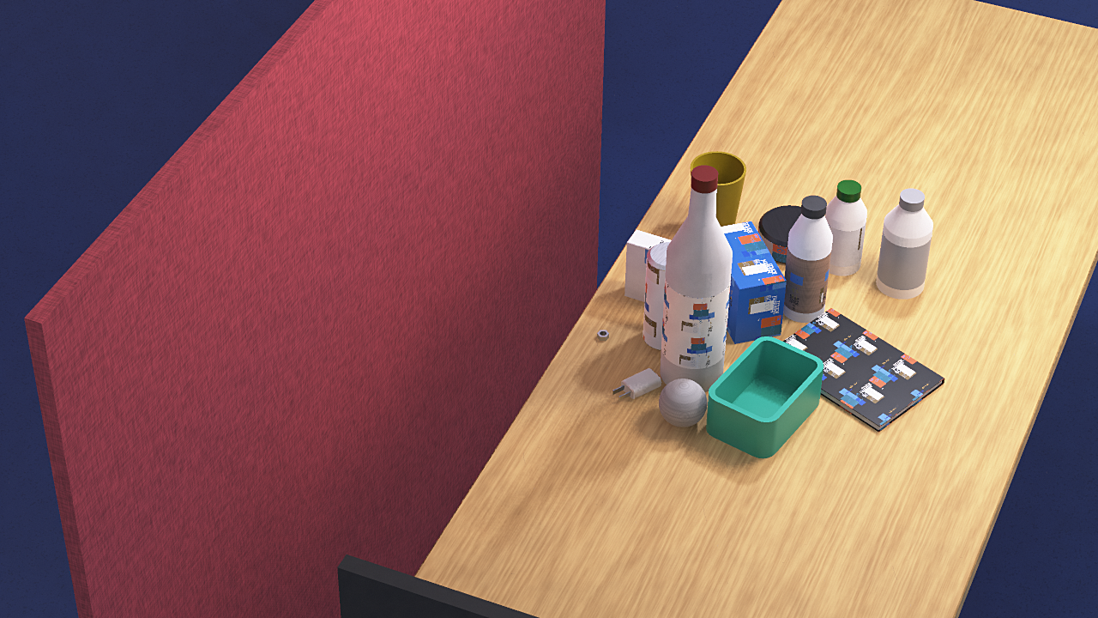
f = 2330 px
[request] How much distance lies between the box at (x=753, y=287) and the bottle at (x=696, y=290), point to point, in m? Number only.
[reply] 0.14
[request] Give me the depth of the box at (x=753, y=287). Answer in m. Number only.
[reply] 2.79
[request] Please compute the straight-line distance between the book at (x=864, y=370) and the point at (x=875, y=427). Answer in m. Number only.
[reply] 0.09
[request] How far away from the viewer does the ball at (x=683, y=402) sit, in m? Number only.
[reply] 2.69
